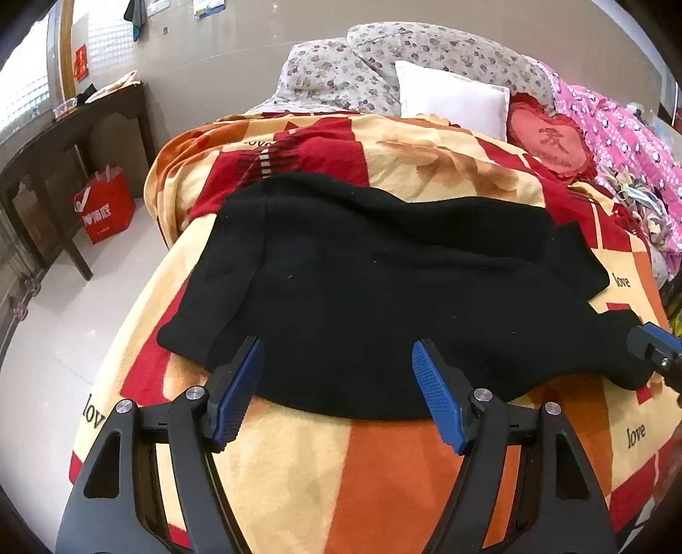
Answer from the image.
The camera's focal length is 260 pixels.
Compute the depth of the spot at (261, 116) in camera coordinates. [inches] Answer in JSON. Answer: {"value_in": 22.6}
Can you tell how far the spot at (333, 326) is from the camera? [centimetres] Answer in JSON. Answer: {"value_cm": 18.7}
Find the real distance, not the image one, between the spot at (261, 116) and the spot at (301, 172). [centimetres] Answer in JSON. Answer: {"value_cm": 45.1}
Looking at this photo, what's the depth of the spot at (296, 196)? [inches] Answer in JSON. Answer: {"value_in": 10.7}
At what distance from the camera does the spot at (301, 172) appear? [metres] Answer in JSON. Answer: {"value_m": 0.283}
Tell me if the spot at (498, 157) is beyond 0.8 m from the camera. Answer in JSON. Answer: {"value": false}
